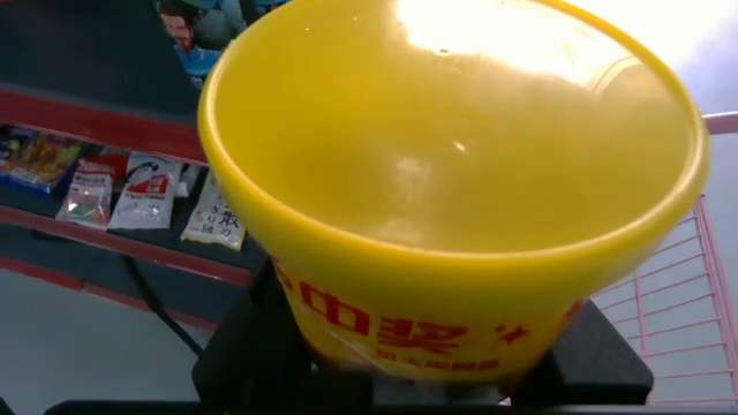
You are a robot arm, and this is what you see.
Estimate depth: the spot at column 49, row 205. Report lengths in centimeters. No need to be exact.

Its depth is about 84 cm.

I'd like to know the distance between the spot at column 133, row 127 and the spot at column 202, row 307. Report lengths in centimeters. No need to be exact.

Looks like 86 cm.

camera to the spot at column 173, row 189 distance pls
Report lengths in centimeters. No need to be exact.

81 cm or so.

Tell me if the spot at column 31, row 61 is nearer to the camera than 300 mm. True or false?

False.

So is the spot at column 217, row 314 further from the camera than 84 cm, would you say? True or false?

True.

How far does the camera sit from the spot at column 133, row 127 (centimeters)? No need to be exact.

Depth: 39 cm.

